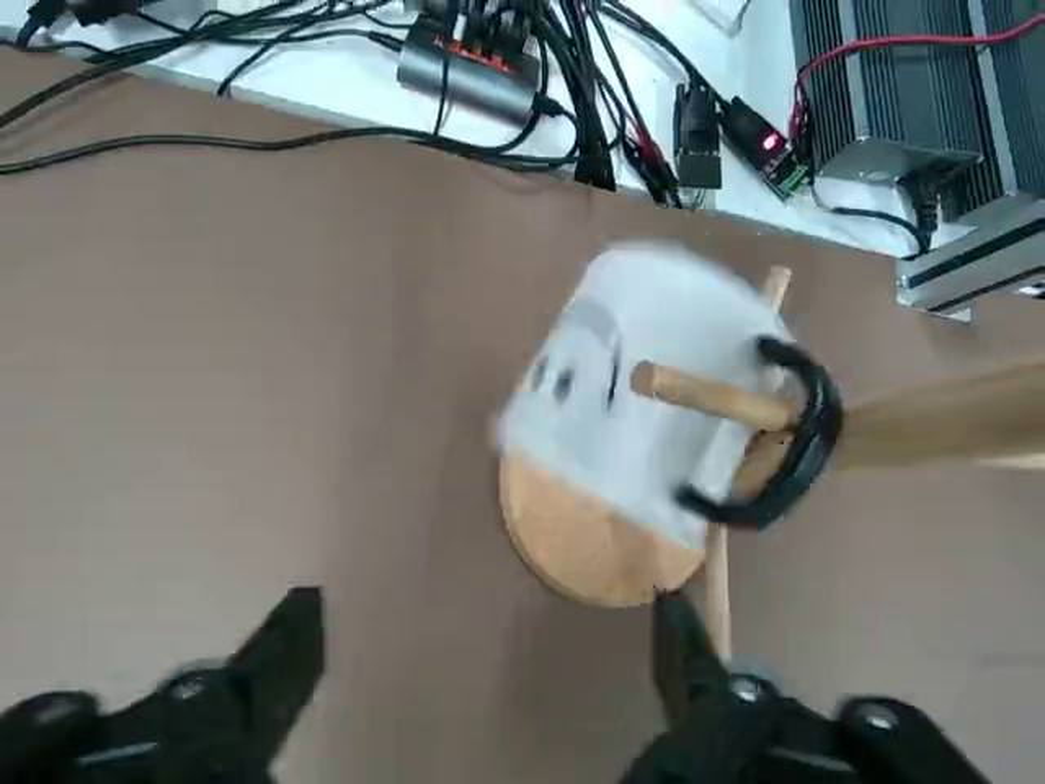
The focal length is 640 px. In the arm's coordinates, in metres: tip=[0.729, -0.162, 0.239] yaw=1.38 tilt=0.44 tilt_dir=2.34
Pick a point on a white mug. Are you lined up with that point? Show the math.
White mug: pixel (650, 301)
Where the gripper would land: (416, 572)
Offset right in the picture ≈ 0.055 m
Offset up in the picture ≈ 0.092 m
Picture right, in the arm's axes = (cos(yaw), sin(yaw)) = (cos(1.38), sin(1.38)) = (0.190, 0.982)
Picture up, in the arm's axes = (-sin(yaw), cos(yaw)) = (-0.982, 0.190)
Move = offset right × picture right + offset up × picture up = 0.055 × (0.190, 0.982) + 0.092 × (-0.982, 0.190) = (-0.080, 0.071) m
Goal = tip + move = (0.729, -0.162) + (-0.080, 0.071) = (0.649, -0.091) m
Length of the move = √((-0.080)² + 0.071²) = 0.107 m
Lined up (within 0.02 m)? 0.107 ≥ 0.02, so no
